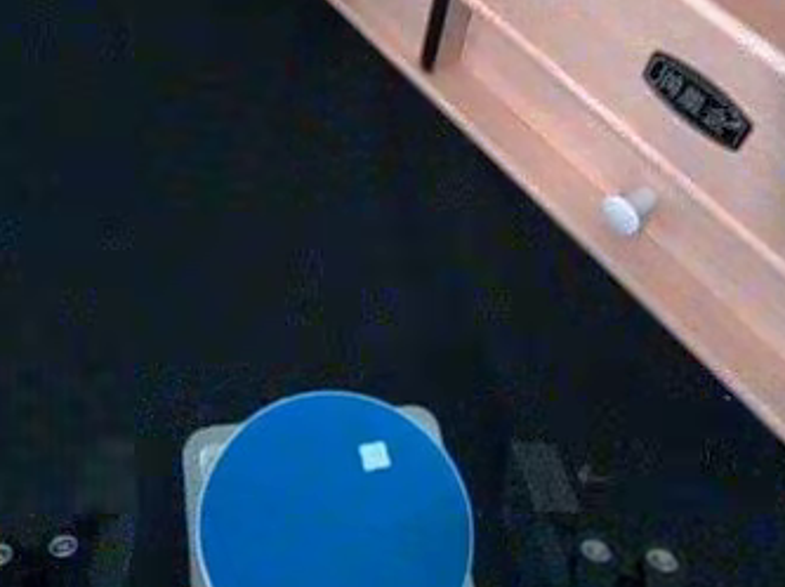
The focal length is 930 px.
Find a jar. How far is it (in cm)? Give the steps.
Position in the image: (335, 524)
Edge pixels: (186, 546), (475, 530)
Size in pixels = sqrt((475 - 186)^2 + (546 - 530)^2) = 289 px
Actual size: about 5.6 cm
Depth = focal length * actual size / size in pixels = 930 * 5.6 / 289 = 18.0 cm
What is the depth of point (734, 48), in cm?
20.8
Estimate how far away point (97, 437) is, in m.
0.242
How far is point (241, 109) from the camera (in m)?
0.307
